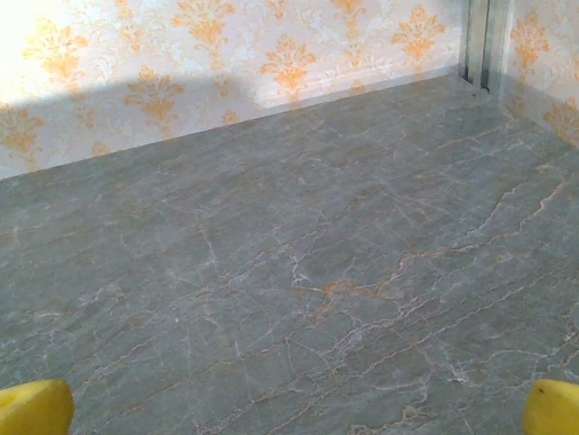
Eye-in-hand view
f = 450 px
need distance the spot at pixel column 255, row 158 to the spot at pixel column 49, row 425
[millimeters]
319 mm
Distance of the spot at pixel column 207, row 396 from the lens? [millimeters]
205 mm
Pick the farther one: the spot at pixel column 49, row 425 or the spot at pixel column 490, row 268.
the spot at pixel column 490, row 268
Which is the closer of the two, the spot at pixel column 110, row 309 or the spot at pixel column 120, row 196?
the spot at pixel column 110, row 309
